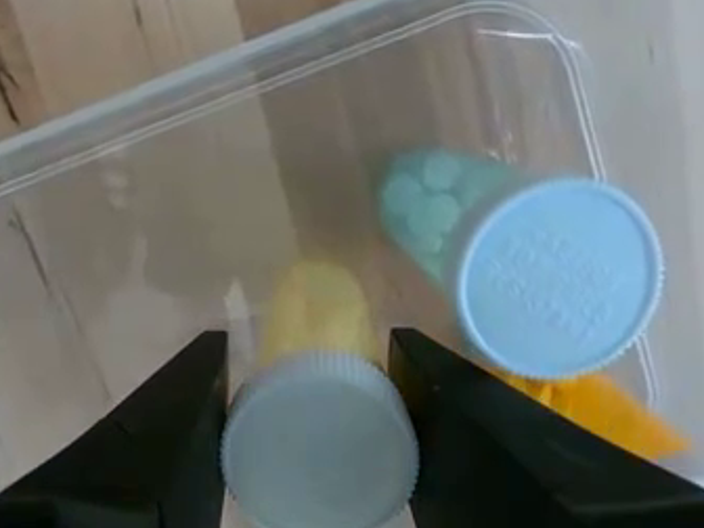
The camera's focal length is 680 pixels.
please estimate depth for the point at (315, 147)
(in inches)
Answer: Looks like 5.7 inches.
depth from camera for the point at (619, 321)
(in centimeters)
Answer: I'd estimate 9.2 centimeters.
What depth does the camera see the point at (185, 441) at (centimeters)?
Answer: I'd estimate 6.8 centimeters.
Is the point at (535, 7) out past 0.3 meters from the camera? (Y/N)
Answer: N
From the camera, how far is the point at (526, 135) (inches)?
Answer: I'd estimate 6.0 inches.
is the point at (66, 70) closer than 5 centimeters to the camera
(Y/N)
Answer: N
